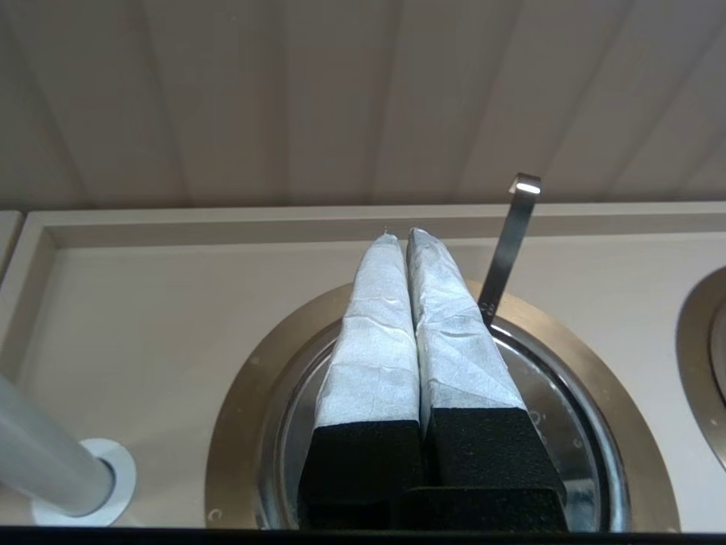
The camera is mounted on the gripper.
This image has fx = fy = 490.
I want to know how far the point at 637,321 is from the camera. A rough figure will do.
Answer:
0.41 m
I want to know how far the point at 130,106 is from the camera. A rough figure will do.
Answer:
0.34 m
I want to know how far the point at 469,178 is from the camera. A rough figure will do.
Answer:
0.43 m
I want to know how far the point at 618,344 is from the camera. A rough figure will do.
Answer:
0.40 m
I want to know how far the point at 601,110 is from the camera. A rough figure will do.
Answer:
0.39 m
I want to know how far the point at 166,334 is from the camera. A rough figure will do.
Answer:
0.36 m
